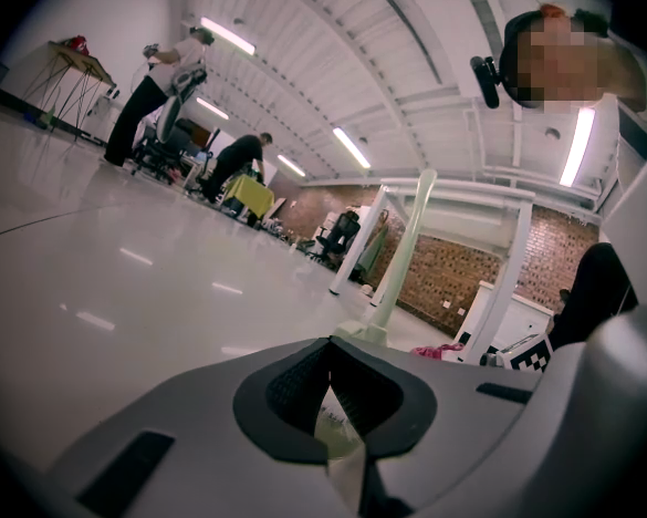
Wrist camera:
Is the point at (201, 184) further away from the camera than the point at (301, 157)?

No.

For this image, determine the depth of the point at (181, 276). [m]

0.30 m, roughly.

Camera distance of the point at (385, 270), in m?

3.02 m from the camera.

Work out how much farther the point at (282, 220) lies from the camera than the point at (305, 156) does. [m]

Approximately 1.33 m.

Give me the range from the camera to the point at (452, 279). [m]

Depth: 2.21 m.

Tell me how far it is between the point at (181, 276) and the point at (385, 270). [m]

Roughly 3.10 m in a straight line.

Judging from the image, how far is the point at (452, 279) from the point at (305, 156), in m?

~5.43 m

